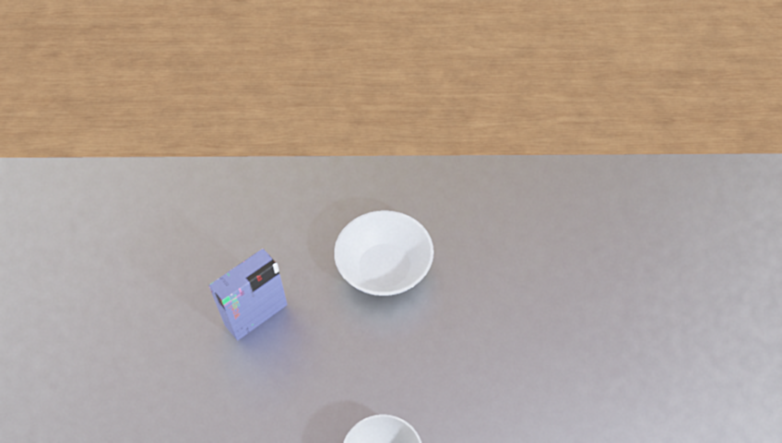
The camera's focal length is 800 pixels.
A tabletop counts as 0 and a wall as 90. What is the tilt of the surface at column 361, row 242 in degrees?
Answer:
44 deg.
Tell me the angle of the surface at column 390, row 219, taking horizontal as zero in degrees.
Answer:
64 deg.
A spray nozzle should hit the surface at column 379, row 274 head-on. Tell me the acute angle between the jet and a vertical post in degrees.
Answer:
0 deg.
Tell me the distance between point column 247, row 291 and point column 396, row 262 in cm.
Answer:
20.3 cm.
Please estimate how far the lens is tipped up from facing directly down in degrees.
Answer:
35 deg.
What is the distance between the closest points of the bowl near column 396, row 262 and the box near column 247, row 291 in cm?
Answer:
7.0 cm.
